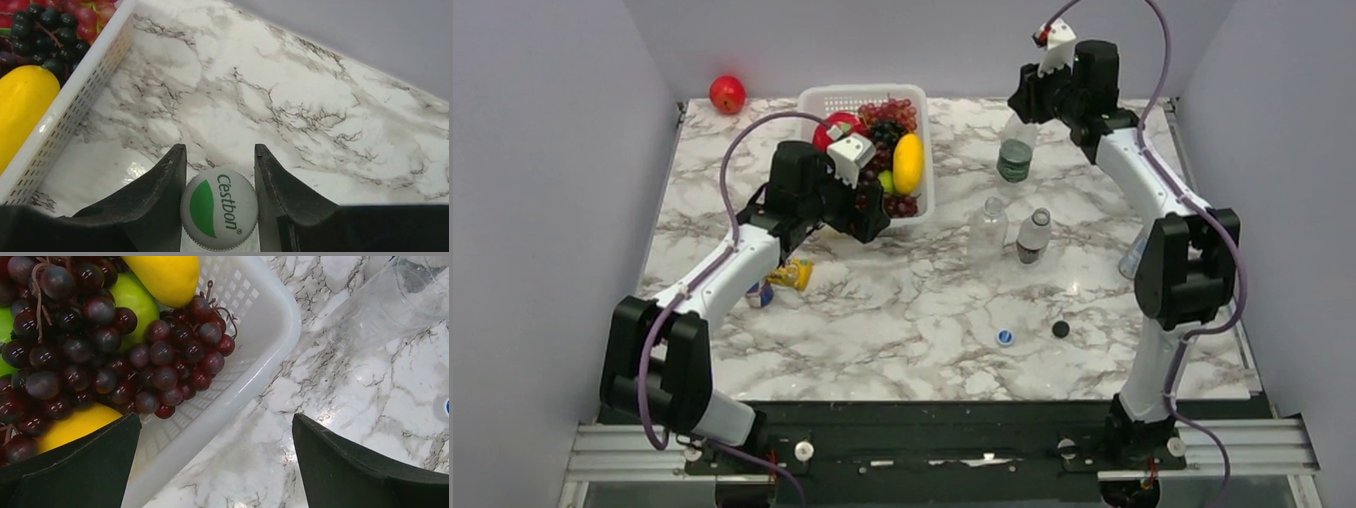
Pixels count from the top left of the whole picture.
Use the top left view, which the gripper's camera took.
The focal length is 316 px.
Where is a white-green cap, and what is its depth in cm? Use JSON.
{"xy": [218, 209], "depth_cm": 11.2}
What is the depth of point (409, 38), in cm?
33.4
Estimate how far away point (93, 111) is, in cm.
37.9
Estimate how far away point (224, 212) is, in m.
0.112
